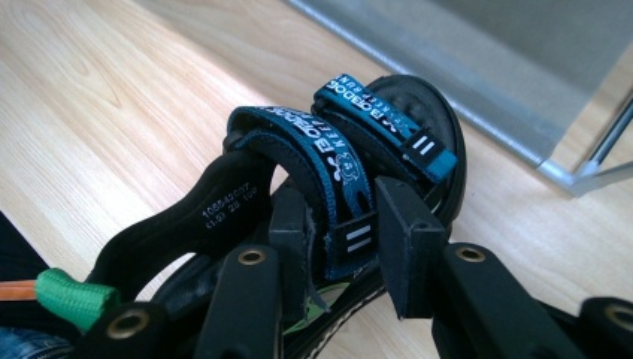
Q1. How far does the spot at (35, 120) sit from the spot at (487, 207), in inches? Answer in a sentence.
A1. The vector from the spot at (487, 207) to the spot at (35, 120) has a length of 15.1 in.

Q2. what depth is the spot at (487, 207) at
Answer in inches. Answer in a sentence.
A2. The spot at (487, 207) has a depth from the camera of 9.5 in.

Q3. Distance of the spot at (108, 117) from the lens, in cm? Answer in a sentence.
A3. The spot at (108, 117) is at a depth of 27.9 cm.

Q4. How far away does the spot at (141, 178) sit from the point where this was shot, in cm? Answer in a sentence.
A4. Relative to the camera, the spot at (141, 178) sits at a depth of 26.2 cm.

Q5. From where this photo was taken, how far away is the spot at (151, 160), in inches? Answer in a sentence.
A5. The camera is separated from the spot at (151, 160) by 10.5 in.

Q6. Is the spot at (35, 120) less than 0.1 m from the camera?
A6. no

